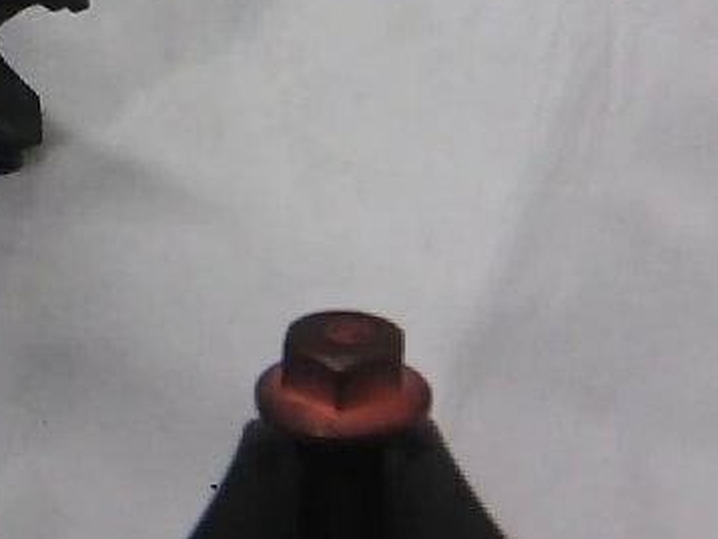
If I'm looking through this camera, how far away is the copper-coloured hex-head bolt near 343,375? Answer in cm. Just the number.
9.9
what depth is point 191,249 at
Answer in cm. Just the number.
36.3
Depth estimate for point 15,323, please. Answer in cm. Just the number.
35.4
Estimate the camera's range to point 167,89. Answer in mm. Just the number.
367
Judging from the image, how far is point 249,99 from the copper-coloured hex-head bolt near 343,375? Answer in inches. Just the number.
11.2
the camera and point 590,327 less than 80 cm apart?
yes
